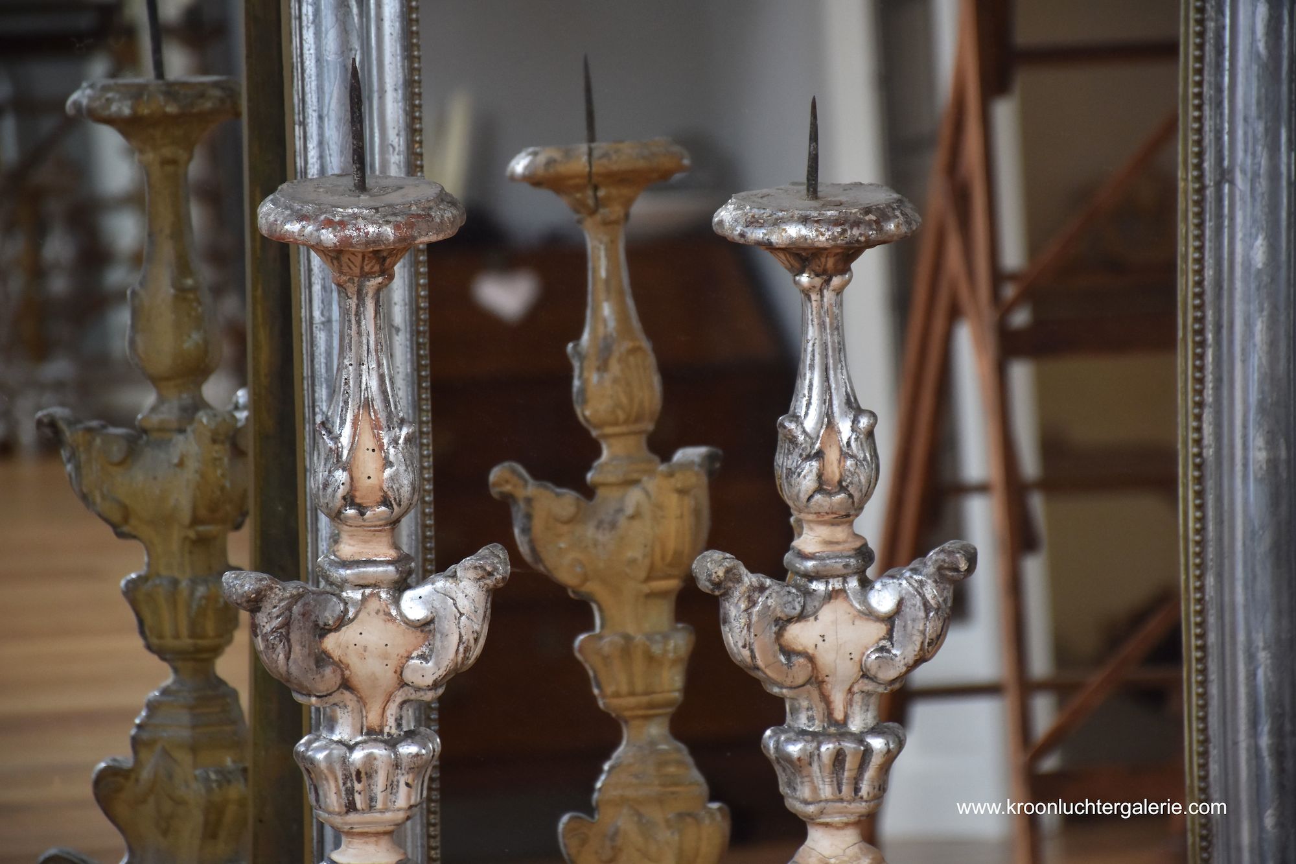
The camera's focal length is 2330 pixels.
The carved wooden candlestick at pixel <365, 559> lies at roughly 1157 millimeters from the camera.
